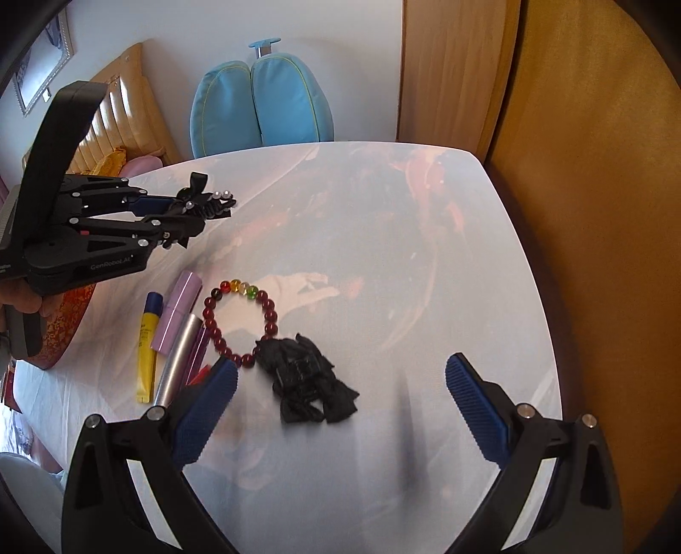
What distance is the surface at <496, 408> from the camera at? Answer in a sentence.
Judging by eye, the surface at <496, 408> is 6.9 cm from the camera.
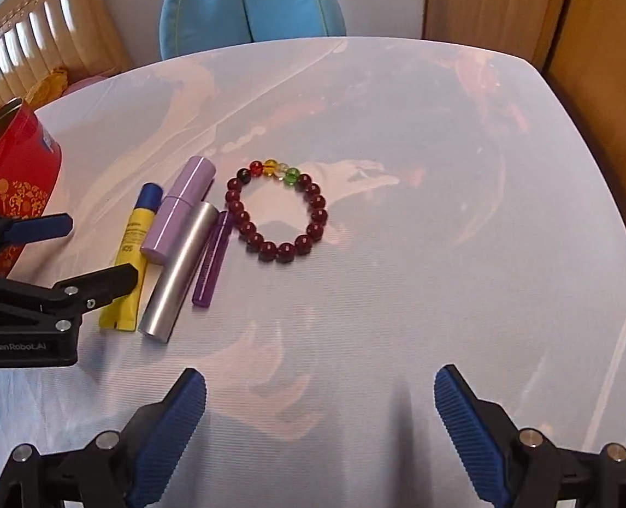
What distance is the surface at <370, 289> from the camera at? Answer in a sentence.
Judging by eye, the surface at <370, 289> is 17.0 cm from the camera.
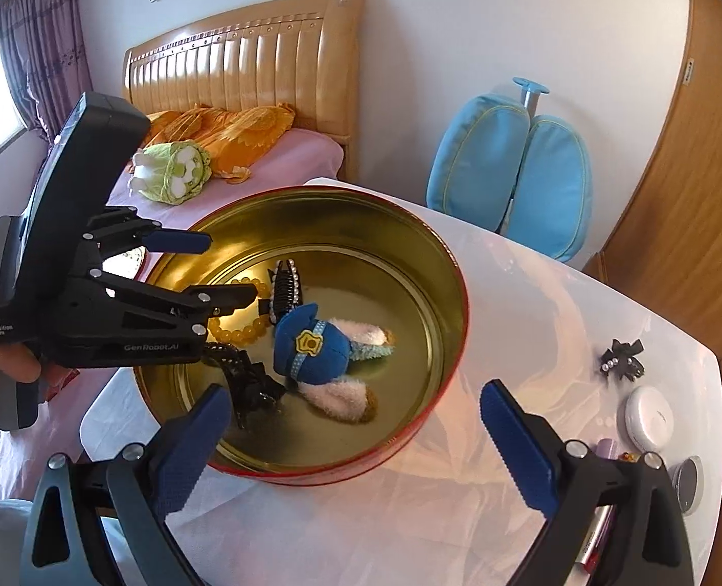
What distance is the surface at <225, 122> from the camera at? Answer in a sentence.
Judging by eye, the surface at <225, 122> is 104.2 cm from the camera.
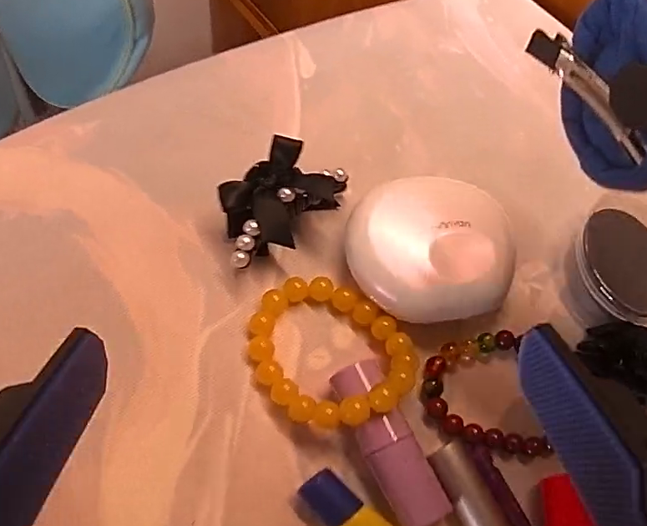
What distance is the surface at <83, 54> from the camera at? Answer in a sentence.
Judging by eye, the surface at <83, 54> is 60.1 cm from the camera.
